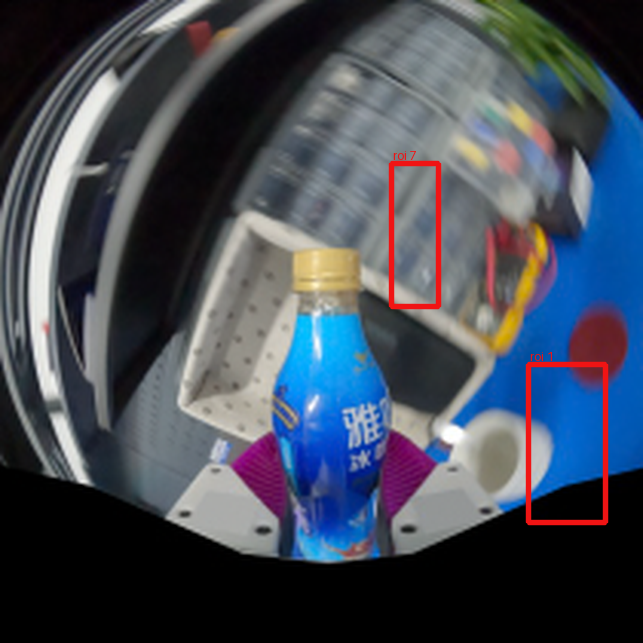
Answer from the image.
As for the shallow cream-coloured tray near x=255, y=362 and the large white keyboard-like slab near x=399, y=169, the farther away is the shallow cream-coloured tray.
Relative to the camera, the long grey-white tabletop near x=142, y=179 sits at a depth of 15.8 centimetres.
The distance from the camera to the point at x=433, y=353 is 29.0 centimetres.
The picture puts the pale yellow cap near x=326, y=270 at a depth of 9.7 centimetres.
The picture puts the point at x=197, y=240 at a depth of 43.8 centimetres.
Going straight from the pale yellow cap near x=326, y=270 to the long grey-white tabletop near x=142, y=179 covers 19.0 centimetres.
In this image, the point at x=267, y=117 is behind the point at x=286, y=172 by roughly 7.6 centimetres.
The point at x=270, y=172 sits 28.5 centimetres from the camera.
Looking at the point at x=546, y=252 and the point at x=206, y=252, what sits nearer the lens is the point at x=546, y=252.
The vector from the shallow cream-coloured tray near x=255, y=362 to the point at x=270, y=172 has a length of 25.0 centimetres.
